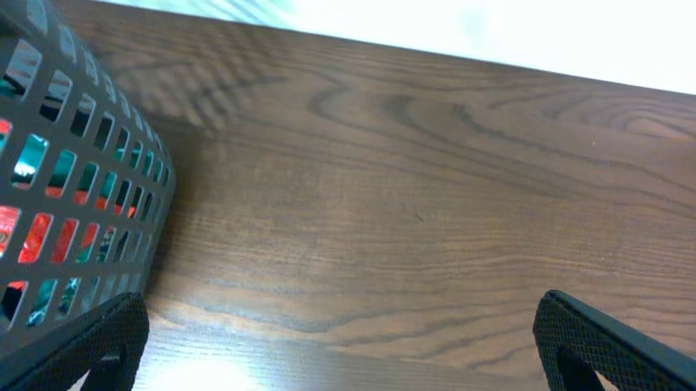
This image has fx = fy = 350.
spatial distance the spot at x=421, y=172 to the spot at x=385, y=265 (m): 0.111
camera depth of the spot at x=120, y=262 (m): 0.274
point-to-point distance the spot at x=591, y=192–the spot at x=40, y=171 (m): 0.486
